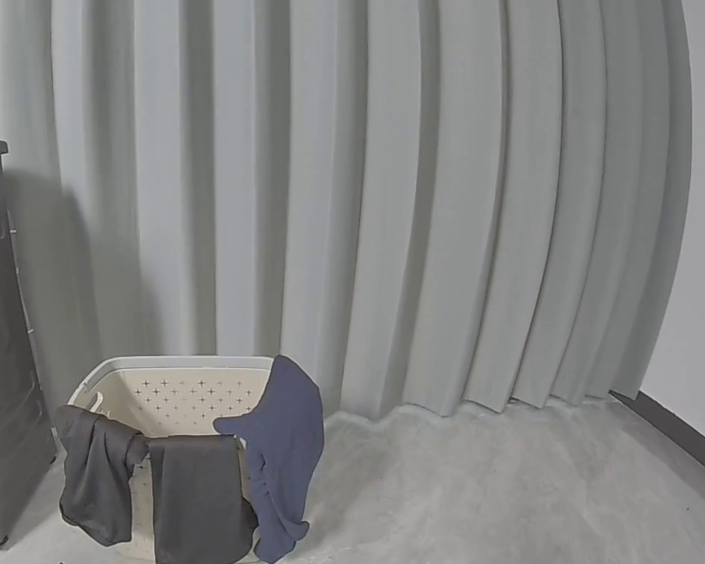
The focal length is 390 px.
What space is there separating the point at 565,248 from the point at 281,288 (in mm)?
944

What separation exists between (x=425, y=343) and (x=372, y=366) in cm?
20.3

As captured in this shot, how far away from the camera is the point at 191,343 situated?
0.979 meters

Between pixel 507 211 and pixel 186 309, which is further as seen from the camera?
pixel 507 211

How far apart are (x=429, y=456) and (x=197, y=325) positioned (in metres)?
0.765

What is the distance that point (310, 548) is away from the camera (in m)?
0.679

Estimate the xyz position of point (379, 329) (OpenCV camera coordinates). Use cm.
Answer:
(8.1, 13.7, 116.2)

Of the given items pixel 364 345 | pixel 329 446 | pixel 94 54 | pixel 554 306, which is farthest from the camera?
pixel 554 306

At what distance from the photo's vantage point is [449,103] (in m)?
1.134

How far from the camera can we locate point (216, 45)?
91.2 centimetres

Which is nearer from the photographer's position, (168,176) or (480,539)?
(480,539)

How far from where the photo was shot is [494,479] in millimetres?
1005

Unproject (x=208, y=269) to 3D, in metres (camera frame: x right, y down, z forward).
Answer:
(-0.378, -0.043, 1.003)

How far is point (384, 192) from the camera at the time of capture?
110.0cm

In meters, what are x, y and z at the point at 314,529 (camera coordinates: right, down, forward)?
(-0.057, 0.531, 0.738)

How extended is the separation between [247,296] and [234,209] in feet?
0.746

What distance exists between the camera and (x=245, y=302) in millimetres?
1009

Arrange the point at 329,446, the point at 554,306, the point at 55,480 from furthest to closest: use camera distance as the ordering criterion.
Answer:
1. the point at 554,306
2. the point at 329,446
3. the point at 55,480

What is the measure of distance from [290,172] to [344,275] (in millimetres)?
313

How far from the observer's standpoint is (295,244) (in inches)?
42.47

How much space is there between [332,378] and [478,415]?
1.914 ft

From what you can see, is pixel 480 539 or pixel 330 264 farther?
pixel 330 264

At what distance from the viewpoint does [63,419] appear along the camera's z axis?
1.479ft
